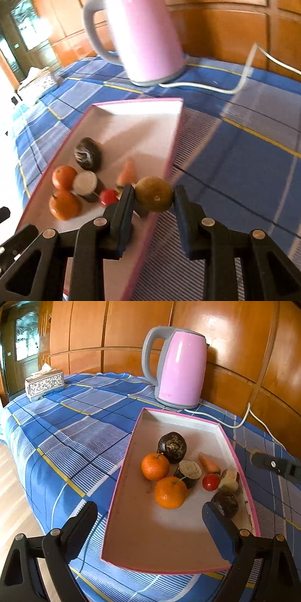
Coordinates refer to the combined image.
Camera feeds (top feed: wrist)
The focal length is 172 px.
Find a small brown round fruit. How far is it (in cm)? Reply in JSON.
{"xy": [154, 194], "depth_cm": 10.8}
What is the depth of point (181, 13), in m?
0.368
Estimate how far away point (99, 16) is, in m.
0.570
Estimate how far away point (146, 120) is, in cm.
28.8
